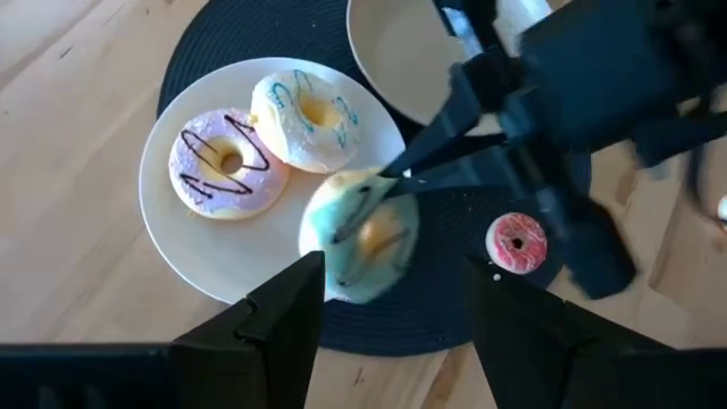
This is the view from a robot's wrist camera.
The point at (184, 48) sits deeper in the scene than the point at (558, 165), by 133 mm.
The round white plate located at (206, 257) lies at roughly 262 mm from the camera.
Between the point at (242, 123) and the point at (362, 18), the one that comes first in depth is the point at (242, 123).
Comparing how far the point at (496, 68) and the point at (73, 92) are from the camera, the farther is the point at (73, 92).
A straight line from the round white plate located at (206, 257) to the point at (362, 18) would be 240 mm long.
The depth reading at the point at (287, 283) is 81 mm.
